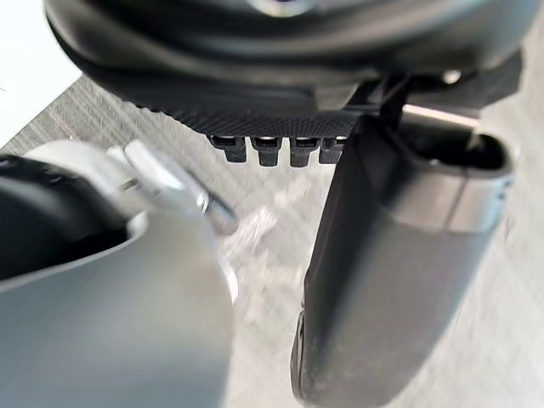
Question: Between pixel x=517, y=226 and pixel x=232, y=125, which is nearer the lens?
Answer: Pixel x=232, y=125.

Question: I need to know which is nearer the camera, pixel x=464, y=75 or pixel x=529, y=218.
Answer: Pixel x=464, y=75.

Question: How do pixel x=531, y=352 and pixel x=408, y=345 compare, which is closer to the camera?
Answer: Pixel x=408, y=345.

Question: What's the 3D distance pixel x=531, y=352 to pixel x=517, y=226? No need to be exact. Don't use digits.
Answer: Three hundred ninety-three millimetres.

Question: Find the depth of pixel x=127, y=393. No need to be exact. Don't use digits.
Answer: One hundred thirty-four millimetres.

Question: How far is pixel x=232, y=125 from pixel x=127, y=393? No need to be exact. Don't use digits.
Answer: One hundred fifty-three millimetres.

